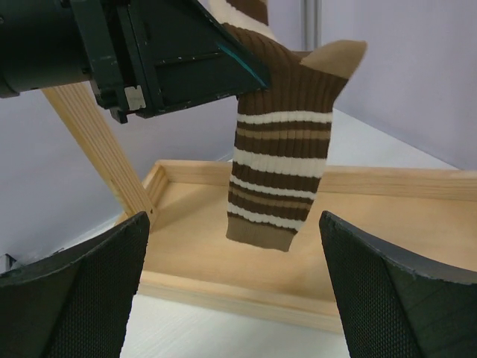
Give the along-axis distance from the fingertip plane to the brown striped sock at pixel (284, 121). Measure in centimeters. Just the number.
7.9
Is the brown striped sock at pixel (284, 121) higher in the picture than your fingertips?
yes
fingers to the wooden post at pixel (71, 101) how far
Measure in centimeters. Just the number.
28.7
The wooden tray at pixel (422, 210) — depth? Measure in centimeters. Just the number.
42.9
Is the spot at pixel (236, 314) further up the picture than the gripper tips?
no
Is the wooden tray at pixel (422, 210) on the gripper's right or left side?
right
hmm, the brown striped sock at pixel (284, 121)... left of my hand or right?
right
